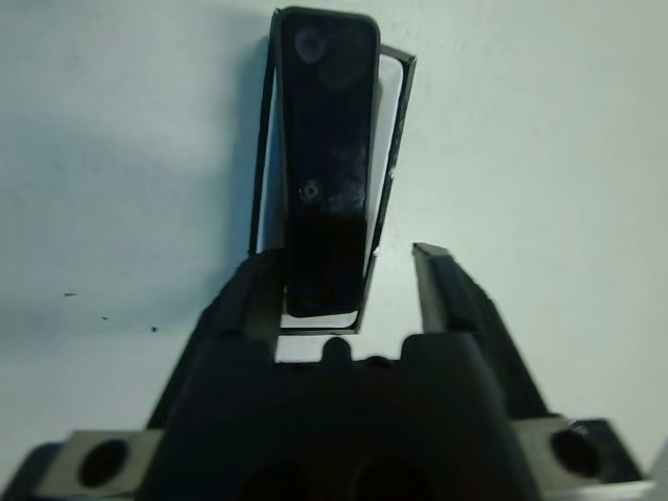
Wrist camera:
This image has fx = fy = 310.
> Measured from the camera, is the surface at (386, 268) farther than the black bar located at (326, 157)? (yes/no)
yes
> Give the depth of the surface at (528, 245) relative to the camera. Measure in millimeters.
187mm
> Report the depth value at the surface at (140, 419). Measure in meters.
0.134m
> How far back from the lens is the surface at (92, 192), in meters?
0.103m
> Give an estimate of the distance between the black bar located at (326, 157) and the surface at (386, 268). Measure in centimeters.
7.3cm
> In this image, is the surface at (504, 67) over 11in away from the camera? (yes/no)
no
